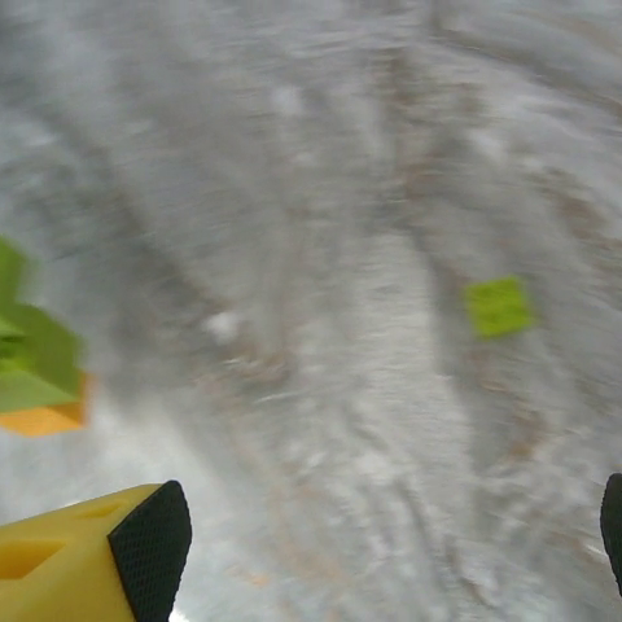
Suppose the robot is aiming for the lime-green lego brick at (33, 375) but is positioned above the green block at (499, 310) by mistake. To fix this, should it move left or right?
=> left
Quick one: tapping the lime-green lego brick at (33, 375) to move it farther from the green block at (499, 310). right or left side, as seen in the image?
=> right
